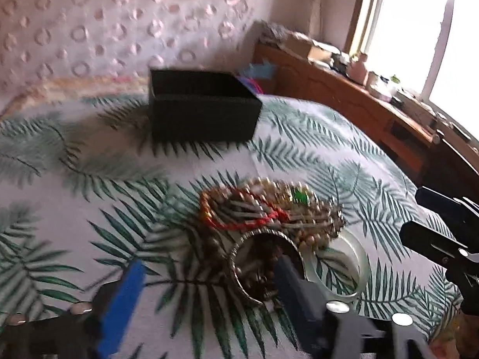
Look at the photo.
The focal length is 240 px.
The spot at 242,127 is 2 centimeters above the table.
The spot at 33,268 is 0 centimeters above the table.
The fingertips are 3 centimeters off the table.
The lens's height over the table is 15 centimeters.
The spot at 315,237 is 2 centimeters above the table.
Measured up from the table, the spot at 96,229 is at 0 centimeters.
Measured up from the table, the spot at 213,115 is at 4 centimeters.
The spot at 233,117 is 3 centimeters above the table.
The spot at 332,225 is 3 centimeters above the table.
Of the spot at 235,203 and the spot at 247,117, the spot at 235,203 is lower.
